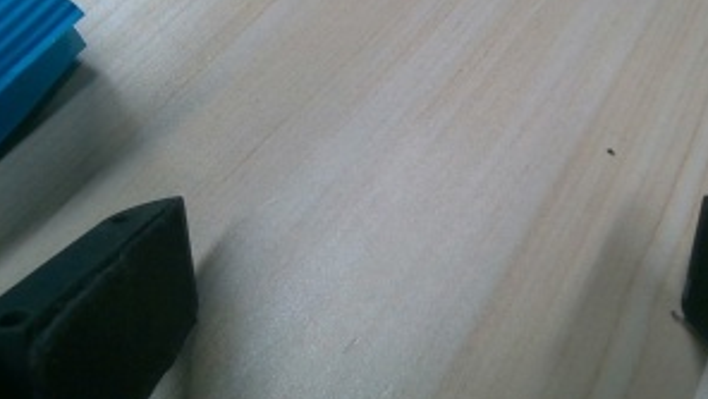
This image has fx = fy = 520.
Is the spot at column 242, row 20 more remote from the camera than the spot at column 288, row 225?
Yep
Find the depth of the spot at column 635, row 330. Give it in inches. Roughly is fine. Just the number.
4
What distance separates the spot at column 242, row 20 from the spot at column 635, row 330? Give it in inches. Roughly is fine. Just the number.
4
